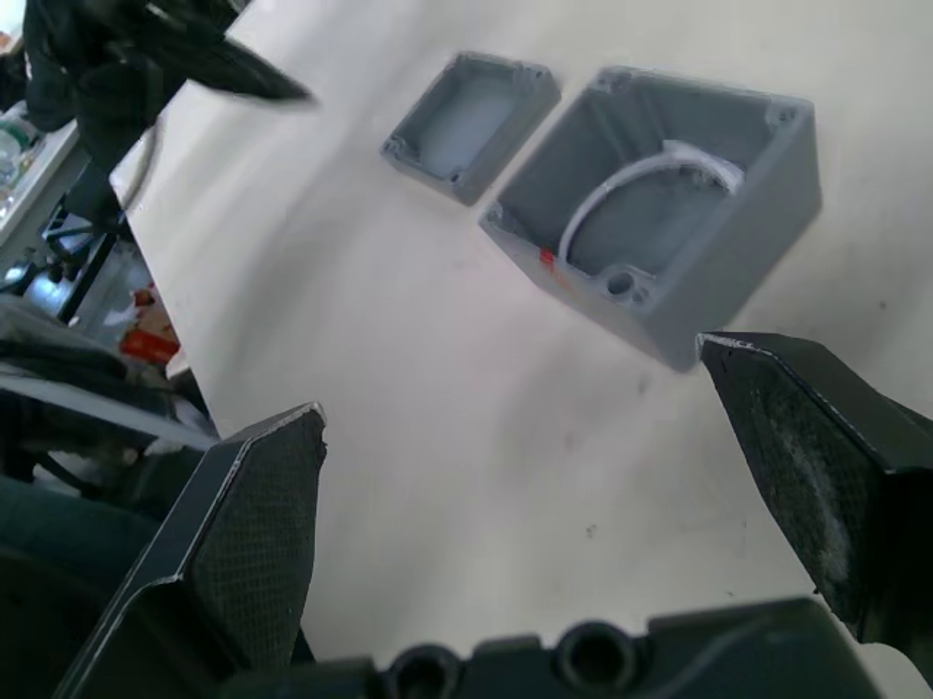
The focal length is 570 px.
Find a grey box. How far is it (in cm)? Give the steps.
Position in the image: (633, 251)
Edges: (568, 109), (768, 269)
Apparent size = √((768 - 568)² + (269 - 109)²) = 256 px
Actual size ≈ 8.4 cm
Distance from the camera = focal length · actual size / apparent size = 570 · 8.4 / 256 = 18.7 cm
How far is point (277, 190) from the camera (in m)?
0.362
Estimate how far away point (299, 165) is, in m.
0.364
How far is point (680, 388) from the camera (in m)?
0.174
